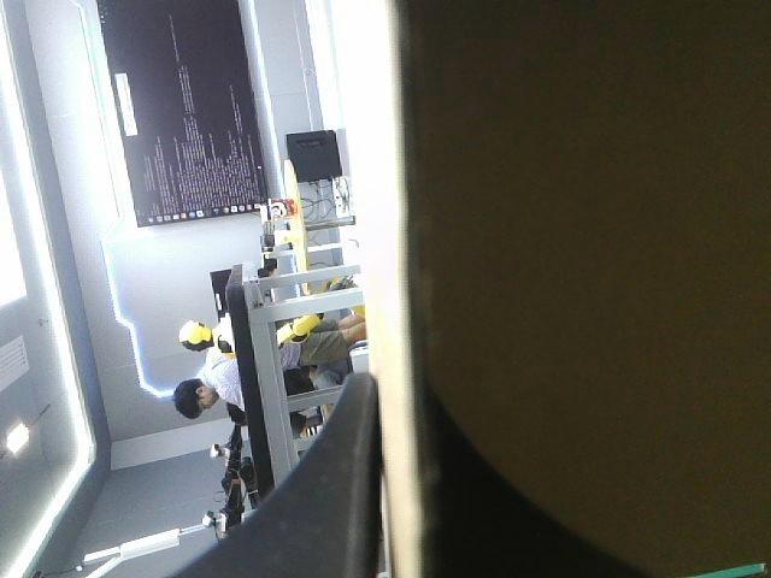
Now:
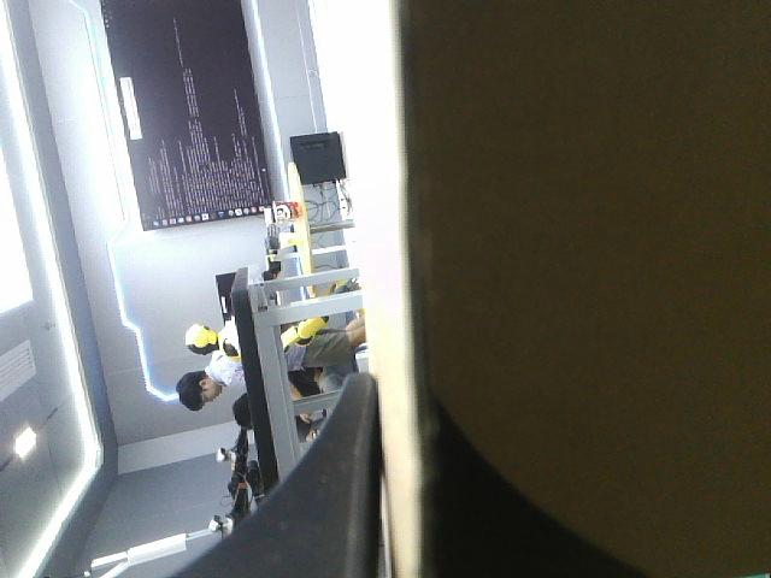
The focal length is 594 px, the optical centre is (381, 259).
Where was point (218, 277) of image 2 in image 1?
[213, 274]
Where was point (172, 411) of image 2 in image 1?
[166, 407]
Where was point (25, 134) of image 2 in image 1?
[20, 129]
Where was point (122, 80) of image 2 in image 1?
[117, 76]
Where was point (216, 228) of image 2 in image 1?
[211, 225]
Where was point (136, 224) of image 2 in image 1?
[131, 221]
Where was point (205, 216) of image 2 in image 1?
[200, 212]
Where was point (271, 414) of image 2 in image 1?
[266, 411]
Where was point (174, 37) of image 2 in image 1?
[170, 34]
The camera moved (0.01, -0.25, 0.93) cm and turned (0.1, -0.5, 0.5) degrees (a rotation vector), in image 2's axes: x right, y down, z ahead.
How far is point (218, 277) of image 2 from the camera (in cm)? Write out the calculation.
In image 1: (213, 274)
Lens distortion: small
Without the rotation = (213, 274) rotated by (-0.1, 0.5, -0.5) degrees = (219, 276)
Disparity in x = 219 − 218 = 1 px, too small to triangulate
Depth by eye ≈ 578.2 cm
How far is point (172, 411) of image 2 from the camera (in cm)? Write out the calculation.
In image 1: (166, 407)
Lens distortion: small
Without the rotation = (166, 407) rotated by (-0.1, 0.5, -0.5) degrees = (173, 409)
Disparity in y = 409 − 411 = -2 px, too small to triangulate
Depth by eye ≈ 581.4 cm
